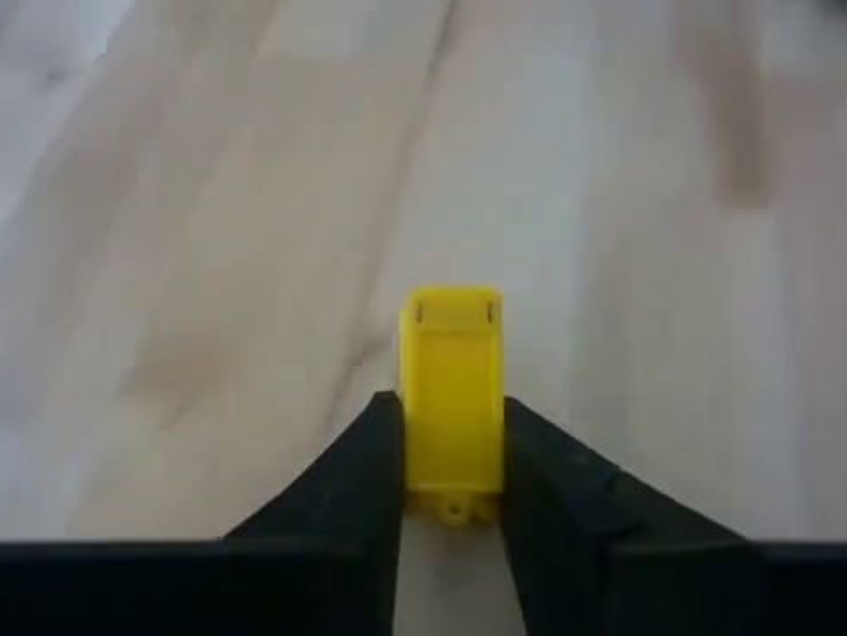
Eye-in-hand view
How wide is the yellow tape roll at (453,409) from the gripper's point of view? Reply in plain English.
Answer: Measured across, the yellow tape roll at (453,409) comes to 1.7 cm.
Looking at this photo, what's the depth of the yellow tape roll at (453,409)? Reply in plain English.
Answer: Seen from the camera, the yellow tape roll at (453,409) lies at a depth of 9.6 cm.
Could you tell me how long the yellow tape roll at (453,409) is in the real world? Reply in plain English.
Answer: The longest measurement of the yellow tape roll at (453,409) is around 4.1 cm.
